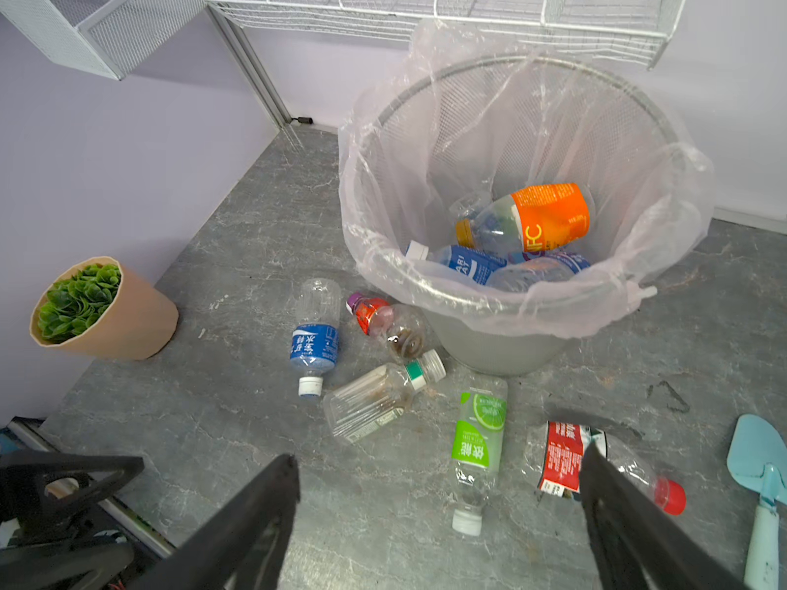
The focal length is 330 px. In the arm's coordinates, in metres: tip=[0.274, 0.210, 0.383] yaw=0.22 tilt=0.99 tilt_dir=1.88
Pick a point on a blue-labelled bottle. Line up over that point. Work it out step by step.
Blue-labelled bottle: at (313, 353)
Going straight down, the gripper lands at: (477, 482)
Gap right in the picture ≈ -0.218 m
Gap up in the picture ≈ 0.151 m
Picture right, in the arm's axes = (cos(yaw), sin(yaw)) = (cos(0.22), sin(0.22)) = (0.976, 0.218)
Picture up, in the arm's axes = (-sin(yaw), cos(yaw)) = (-0.218, 0.976)
Move = gap right * picture right + gap up * picture up = -0.218 * (0.976, 0.218) + 0.151 * (-0.218, 0.976) = (-0.246, 0.100) m
New position = tip + move = (0.274, 0.210) + (-0.246, 0.100) = (0.028, 0.310) m
Distance to move = sqrt((-0.246)^2 + 0.100^2) = 0.266 m
Lined up before moving (within 0.02 m)? 0.266 >= 0.02, so no
